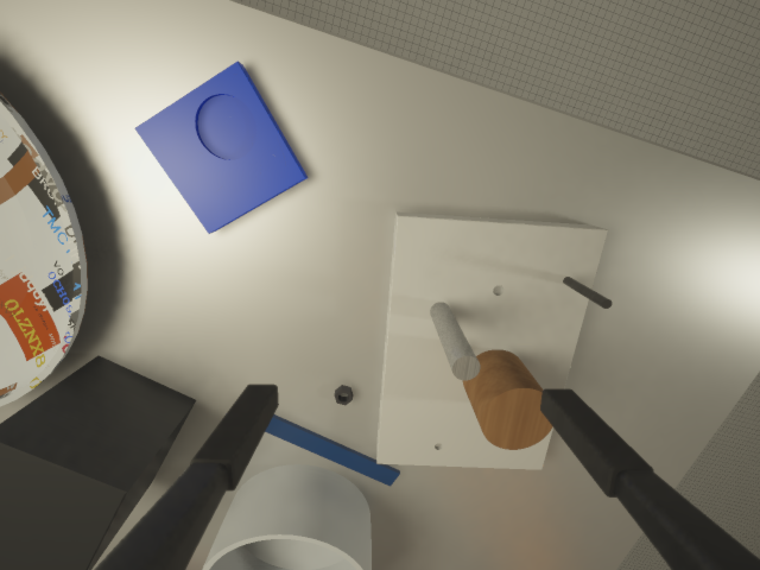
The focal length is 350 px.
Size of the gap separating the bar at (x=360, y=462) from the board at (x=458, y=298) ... 1.2 centimetres
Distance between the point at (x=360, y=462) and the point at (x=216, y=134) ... 26.6 centimetres
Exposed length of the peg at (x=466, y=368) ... 7.0 centimetres
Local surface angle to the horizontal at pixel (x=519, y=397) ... 0 degrees
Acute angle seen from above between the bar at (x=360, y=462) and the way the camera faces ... 56 degrees
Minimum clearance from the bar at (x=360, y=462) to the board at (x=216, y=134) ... 14.8 centimetres
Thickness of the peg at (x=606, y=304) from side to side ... 0.6 centimetres
